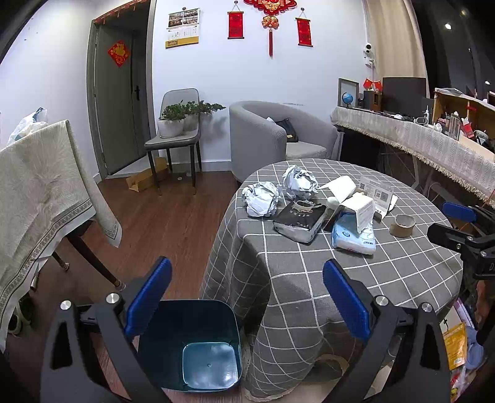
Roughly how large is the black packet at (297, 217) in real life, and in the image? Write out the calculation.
Real size ≈ 5.9 cm
Opposite edges: (282, 209), (320, 229)
Size in the image = √((320 − 282)² + (229 − 209)²) = 43 px
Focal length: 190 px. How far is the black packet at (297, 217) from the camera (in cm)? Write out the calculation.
Distance from the camera = focal length × real size / size in the image = 190 × 5.9 / 43 = 26.1 cm
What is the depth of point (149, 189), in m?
1.547
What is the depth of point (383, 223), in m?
0.256
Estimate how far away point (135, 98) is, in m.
2.033
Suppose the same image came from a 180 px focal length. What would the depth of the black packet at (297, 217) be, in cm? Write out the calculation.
Distance from the camera = focal length × real size / size in the image = 180 × 5.9 / 43 = 24.7 cm
